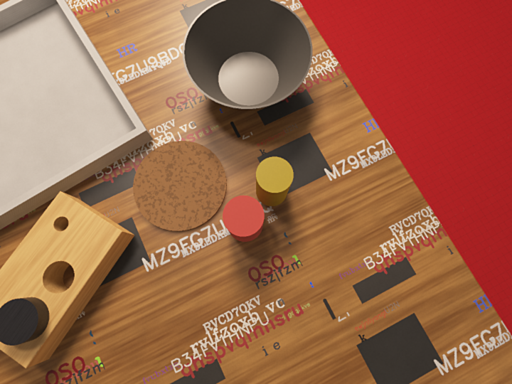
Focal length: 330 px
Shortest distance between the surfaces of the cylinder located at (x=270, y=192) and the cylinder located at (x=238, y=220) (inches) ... 0.4
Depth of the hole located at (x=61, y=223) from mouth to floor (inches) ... 0.8
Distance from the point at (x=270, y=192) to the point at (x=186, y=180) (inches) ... 4.0
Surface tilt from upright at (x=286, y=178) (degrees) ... 90
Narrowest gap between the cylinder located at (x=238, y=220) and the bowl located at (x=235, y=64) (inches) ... 3.1
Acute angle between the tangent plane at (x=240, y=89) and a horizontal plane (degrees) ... 0
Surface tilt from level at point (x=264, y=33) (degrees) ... 59
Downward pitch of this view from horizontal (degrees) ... 76
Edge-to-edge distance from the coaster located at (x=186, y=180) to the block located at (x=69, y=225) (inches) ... 0.8
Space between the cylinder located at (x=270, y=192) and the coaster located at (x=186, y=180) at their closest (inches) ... 1.2
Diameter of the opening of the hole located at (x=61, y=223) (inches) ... 0.5
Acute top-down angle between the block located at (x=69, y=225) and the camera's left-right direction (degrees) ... 59
